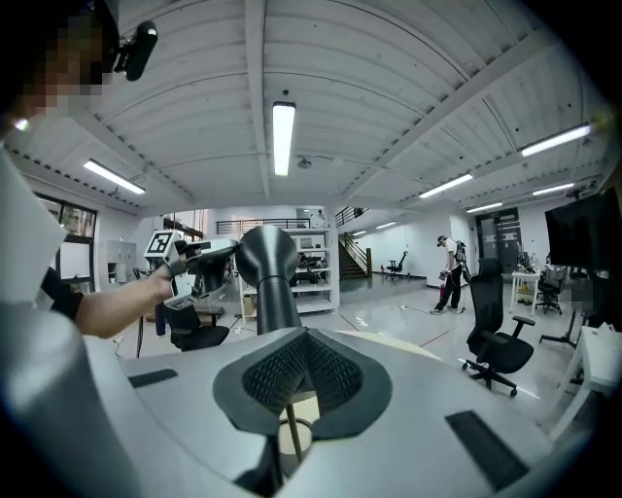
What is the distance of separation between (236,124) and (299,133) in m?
0.827

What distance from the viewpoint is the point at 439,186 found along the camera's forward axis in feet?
7.576

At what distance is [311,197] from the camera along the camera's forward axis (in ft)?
12.171

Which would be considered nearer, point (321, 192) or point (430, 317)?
point (430, 317)

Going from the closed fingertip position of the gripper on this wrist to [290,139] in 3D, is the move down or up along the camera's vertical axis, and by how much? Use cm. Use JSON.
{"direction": "up", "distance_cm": 132.3}

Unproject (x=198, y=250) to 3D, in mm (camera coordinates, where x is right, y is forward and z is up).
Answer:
(-197, 229, 8)

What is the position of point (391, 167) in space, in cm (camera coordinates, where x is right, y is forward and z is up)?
(161.1, 241.5, 170.2)

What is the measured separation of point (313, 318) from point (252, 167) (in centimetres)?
328.0

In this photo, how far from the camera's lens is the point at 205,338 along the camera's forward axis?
1304 mm

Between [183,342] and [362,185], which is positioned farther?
[362,185]

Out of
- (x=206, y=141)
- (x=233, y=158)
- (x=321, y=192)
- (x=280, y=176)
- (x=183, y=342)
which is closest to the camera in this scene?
(x=183, y=342)

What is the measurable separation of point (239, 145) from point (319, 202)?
2.398 meters

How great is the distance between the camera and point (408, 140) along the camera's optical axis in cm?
153.4

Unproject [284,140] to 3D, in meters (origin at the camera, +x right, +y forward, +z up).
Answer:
(-0.270, 1.384, 1.267)

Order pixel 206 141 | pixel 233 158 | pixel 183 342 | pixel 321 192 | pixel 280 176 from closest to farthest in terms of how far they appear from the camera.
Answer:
pixel 183 342, pixel 206 141, pixel 233 158, pixel 280 176, pixel 321 192

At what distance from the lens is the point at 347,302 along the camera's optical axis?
3897 mm

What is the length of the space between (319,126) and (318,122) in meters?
0.084

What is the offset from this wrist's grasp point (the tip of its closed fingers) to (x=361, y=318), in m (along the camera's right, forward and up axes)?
(1.106, 2.754, -1.282)

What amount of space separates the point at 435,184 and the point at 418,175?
82.6 cm

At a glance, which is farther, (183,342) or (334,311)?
(334,311)

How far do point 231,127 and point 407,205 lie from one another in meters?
4.816

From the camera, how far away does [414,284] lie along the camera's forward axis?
4.371 metres

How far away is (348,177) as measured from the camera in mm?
2911

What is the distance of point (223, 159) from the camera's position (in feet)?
6.449

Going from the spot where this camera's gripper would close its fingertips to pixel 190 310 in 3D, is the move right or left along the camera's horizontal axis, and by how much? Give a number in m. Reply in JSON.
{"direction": "left", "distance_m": 1.506}

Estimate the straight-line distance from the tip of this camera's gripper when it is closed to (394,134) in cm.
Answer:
261.6

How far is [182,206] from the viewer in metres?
3.070
